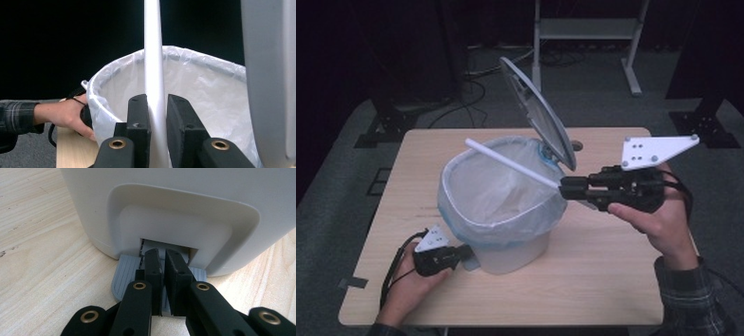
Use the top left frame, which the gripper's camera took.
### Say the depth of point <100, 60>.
~38.7 inches

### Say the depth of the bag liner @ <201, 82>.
~12.7 inches

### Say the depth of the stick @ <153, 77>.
~5.0 inches

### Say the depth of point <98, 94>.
~9.0 inches

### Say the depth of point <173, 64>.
~12.9 inches

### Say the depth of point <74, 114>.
~15.5 inches

